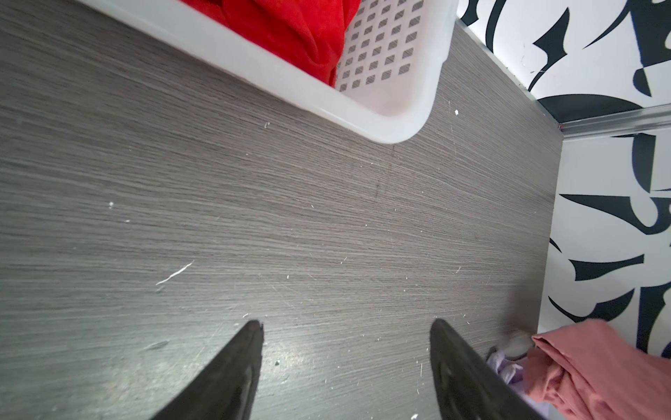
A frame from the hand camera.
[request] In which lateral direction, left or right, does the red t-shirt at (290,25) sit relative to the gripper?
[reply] Left.
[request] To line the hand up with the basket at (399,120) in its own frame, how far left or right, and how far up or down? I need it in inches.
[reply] Right: 1.3 in / up: 2.6 in.
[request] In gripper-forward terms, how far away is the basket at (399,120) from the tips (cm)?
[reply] 7.3 cm.
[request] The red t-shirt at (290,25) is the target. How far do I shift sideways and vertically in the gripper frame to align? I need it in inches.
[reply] Left: 1.3 in / up: 4.5 in.
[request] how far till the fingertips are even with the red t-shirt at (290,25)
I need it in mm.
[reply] 126 mm.
